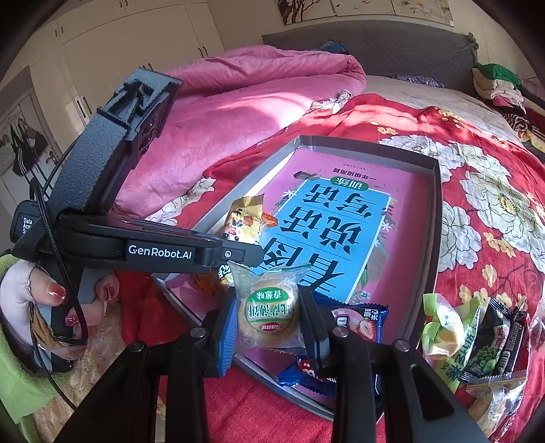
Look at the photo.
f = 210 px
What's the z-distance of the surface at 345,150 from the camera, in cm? Approximately 28.4 cm.
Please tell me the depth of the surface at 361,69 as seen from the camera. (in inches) Approximately 25.0 in.
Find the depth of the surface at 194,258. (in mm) Approximately 104 mm.
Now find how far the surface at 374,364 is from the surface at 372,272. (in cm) Approximately 11.3 cm.
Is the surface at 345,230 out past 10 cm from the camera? Yes.
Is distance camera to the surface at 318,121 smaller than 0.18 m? No.
